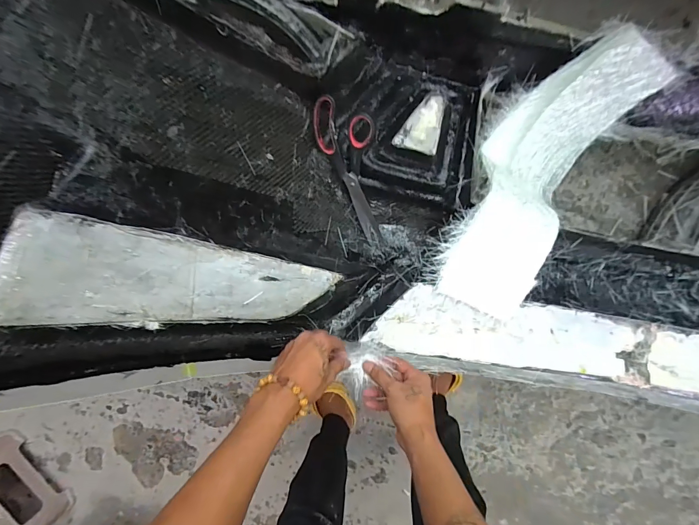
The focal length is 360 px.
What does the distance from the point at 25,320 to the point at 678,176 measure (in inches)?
47.46

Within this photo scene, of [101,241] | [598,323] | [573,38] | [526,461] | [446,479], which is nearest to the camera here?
[101,241]

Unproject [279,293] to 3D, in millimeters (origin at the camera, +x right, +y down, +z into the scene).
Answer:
(-92, 41, 477)

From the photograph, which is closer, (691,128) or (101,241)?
(101,241)

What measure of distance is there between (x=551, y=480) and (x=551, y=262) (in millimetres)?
715

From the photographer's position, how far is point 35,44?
313 millimetres

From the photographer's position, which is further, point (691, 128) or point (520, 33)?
point (691, 128)

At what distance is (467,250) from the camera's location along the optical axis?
0.55 metres

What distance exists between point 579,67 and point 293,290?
0.51 meters

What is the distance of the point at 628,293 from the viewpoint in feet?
2.15

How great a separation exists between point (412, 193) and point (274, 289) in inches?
10.50

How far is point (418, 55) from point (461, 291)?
369mm

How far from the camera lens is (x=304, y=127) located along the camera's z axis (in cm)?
51.7

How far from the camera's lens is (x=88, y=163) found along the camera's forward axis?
355mm

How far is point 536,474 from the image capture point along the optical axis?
0.99m

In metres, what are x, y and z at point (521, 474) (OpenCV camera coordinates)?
(0.469, 0.577, 0.987)

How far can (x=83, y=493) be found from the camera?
3.220ft

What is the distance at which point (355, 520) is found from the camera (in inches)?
39.53

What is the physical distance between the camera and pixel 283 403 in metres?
0.40

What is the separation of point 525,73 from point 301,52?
355mm

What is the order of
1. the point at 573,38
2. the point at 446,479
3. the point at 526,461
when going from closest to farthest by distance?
1. the point at 446,479
2. the point at 573,38
3. the point at 526,461

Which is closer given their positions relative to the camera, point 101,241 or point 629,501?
point 101,241

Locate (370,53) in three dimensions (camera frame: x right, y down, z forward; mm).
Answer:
(30, -302, 525)
